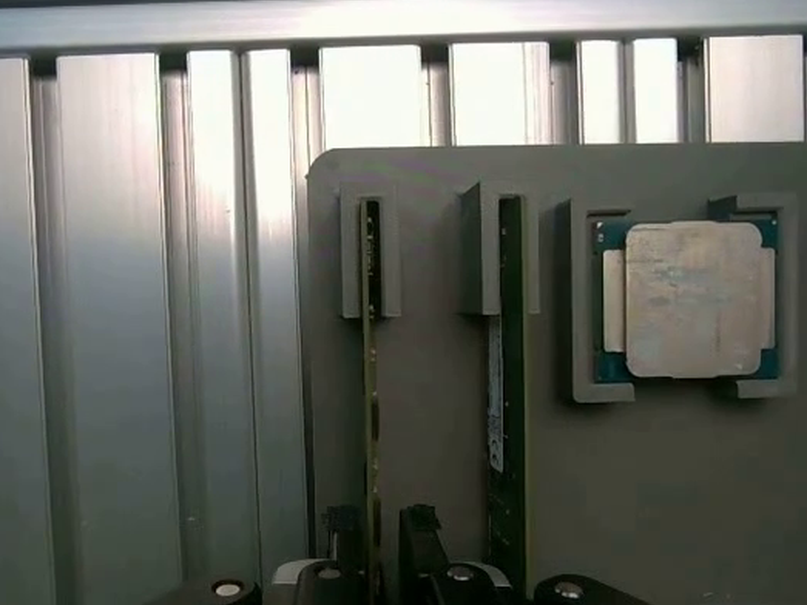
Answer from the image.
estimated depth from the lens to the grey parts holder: 7 inches
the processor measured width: 2 inches
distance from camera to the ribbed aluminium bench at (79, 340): 7 inches
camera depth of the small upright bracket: 6 inches
